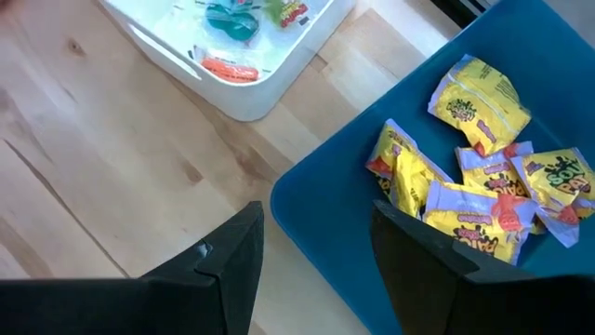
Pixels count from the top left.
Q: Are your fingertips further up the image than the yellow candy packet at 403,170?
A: no
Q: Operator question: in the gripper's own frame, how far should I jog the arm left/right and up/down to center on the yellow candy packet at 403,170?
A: right: 6.5 cm, down: 2.2 cm
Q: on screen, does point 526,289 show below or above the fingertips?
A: below
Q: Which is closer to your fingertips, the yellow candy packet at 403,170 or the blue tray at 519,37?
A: the yellow candy packet
